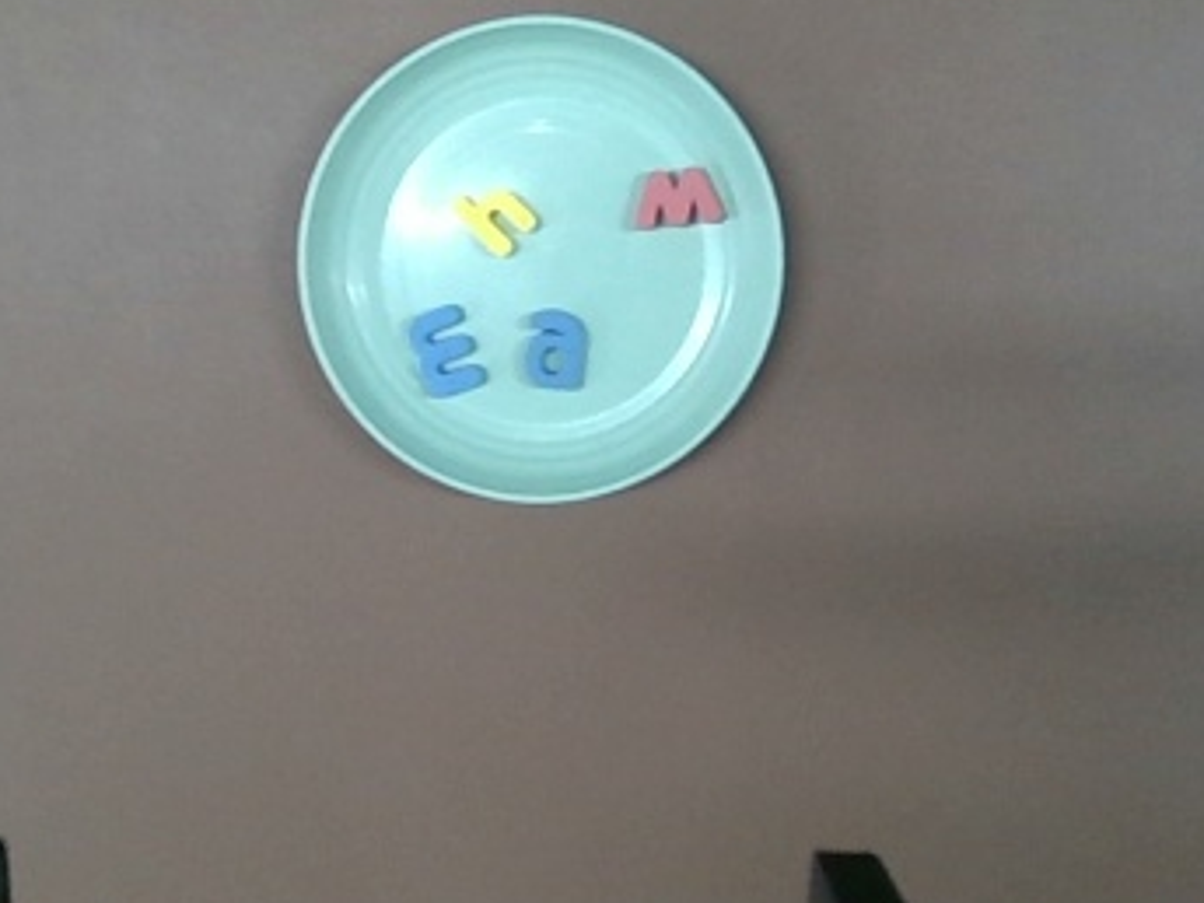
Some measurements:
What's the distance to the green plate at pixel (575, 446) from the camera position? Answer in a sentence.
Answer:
Looking through the camera, the green plate at pixel (575, 446) is about 22.9 inches away.
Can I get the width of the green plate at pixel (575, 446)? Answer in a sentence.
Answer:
The real-world width of the green plate at pixel (575, 446) is close to 7.9 inches.
